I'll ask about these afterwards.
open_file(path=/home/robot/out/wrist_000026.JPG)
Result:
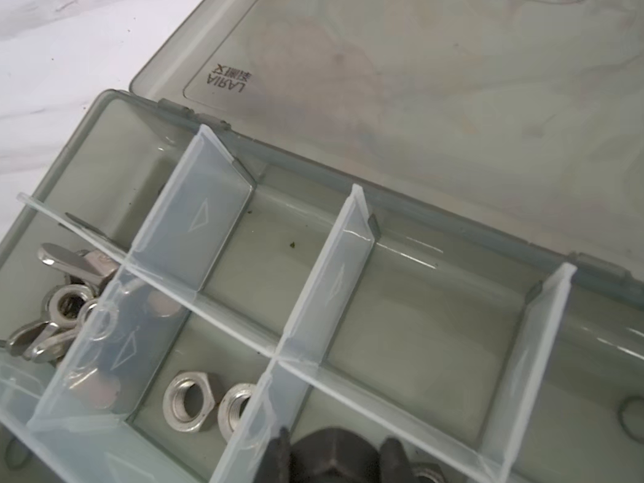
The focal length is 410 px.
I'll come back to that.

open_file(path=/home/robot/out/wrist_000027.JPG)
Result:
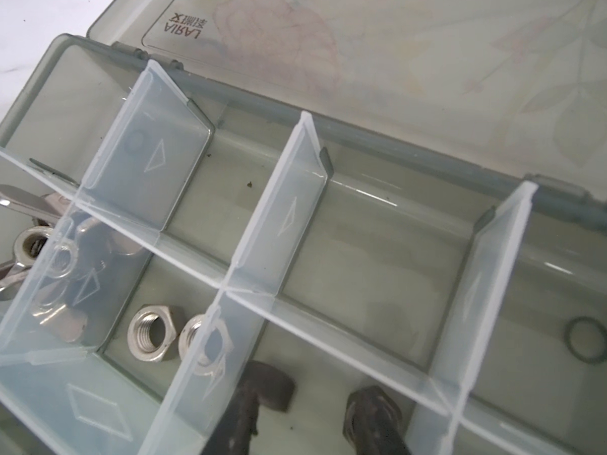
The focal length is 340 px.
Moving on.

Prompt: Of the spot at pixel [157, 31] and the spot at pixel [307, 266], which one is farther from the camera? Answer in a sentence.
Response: Comparing the spot at pixel [307, 266] with the spot at pixel [157, 31], the object at greater depth is the spot at pixel [157, 31].

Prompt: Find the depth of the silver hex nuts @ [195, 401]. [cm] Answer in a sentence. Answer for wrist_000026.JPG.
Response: The silver hex nuts @ [195, 401] lie at roughly 19.6 cm from the camera.

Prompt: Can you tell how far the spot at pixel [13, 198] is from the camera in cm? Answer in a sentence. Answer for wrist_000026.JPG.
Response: The spot at pixel [13, 198] appears at a camera distance of 27.1 cm.

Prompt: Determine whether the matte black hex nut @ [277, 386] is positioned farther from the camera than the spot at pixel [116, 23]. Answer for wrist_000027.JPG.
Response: No.

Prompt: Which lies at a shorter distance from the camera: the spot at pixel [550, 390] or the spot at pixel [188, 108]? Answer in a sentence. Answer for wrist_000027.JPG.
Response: Weighing the spot at pixel [550, 390] against the spot at pixel [188, 108] for camera distance, the nearer is the spot at pixel [550, 390].

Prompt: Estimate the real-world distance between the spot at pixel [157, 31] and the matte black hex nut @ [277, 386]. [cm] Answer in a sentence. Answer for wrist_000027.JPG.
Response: Going straight from the spot at pixel [157, 31] to the matte black hex nut @ [277, 386] covers 19.3 cm.

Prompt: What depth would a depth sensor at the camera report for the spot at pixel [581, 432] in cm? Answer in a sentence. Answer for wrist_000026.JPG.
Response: From the look of it, the spot at pixel [581, 432] is 15.6 cm from the camera.

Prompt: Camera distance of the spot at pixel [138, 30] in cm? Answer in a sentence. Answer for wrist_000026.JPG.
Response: The depth of the spot at pixel [138, 30] is 29.4 cm.

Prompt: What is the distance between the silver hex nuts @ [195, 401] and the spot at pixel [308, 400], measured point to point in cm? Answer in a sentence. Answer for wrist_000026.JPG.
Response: A straight line from the silver hex nuts @ [195, 401] to the spot at pixel [308, 400] would be 5.4 cm long.

